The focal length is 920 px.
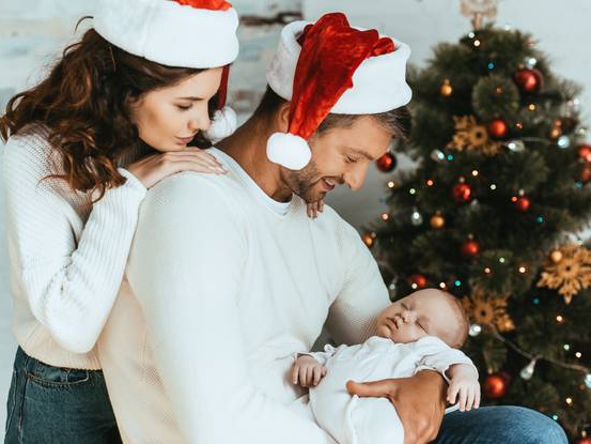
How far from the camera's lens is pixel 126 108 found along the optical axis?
173cm

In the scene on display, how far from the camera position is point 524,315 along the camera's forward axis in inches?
94.0

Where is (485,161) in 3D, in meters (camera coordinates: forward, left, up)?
(2.38, -0.49, 0.16)

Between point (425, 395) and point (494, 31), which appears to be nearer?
point (425, 395)

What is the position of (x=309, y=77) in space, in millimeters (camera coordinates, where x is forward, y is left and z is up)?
(1684, -25, 264)

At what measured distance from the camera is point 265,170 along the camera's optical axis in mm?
1862

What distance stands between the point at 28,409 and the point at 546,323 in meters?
1.29

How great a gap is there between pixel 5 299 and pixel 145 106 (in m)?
1.38

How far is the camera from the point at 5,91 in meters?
2.76

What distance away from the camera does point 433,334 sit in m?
2.00

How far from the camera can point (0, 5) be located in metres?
2.73

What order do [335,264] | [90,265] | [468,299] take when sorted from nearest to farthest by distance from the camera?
[90,265] → [335,264] → [468,299]

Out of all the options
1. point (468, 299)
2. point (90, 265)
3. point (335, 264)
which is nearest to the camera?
point (90, 265)

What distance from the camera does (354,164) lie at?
1822 mm

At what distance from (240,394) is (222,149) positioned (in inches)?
22.1

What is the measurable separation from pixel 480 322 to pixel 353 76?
0.90 meters

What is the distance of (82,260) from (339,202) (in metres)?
1.42

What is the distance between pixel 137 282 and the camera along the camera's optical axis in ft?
5.32

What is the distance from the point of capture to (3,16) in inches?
108

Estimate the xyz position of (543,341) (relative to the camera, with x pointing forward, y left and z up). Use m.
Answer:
(2.34, -0.63, -0.31)

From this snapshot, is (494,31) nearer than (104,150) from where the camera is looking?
No

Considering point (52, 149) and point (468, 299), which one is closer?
point (52, 149)

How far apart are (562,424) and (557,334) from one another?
0.23 m
